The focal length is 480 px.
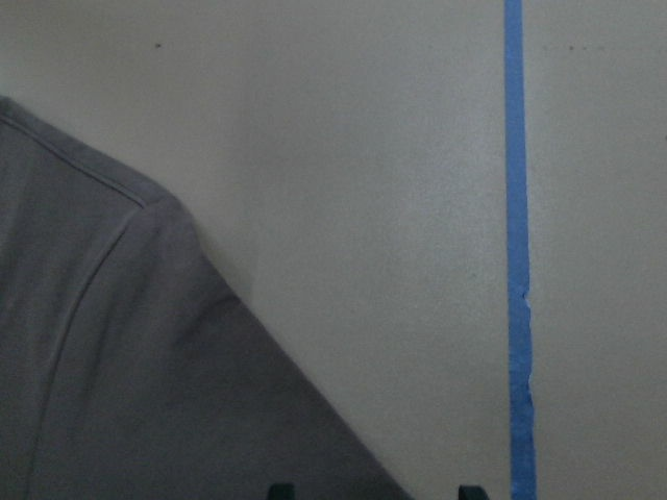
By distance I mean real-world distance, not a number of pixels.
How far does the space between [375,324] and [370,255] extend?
0.114ft

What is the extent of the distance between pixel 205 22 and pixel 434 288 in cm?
22.3

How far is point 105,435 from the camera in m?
0.22

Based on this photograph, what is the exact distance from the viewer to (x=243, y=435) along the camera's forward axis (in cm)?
21.4

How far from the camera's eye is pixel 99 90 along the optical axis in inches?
11.63

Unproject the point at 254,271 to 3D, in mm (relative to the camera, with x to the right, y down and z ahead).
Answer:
(-40, 12, 242)

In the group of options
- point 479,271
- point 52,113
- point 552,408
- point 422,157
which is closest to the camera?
point 552,408

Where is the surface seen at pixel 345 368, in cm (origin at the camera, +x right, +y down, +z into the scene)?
(0.5, 5.5, 22.0)

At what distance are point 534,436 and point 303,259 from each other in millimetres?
130

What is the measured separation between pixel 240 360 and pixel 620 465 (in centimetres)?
16.7

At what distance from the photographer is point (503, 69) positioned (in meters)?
0.27

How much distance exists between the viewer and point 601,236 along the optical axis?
23.1 cm

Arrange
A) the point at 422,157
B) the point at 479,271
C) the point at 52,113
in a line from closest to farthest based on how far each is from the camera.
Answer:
1. the point at 479,271
2. the point at 422,157
3. the point at 52,113

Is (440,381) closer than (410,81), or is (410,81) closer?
(440,381)

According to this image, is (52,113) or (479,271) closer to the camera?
(479,271)

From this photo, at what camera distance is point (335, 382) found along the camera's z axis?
0.22m

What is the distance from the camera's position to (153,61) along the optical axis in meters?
0.30

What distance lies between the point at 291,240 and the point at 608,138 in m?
0.17

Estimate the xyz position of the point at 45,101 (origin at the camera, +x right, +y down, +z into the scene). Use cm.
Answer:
(-17.9, -9.1, 29.7)

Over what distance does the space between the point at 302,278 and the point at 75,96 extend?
189 mm

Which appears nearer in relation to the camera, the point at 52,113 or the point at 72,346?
the point at 72,346

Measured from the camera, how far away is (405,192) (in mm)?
250

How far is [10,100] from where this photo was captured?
29.7cm
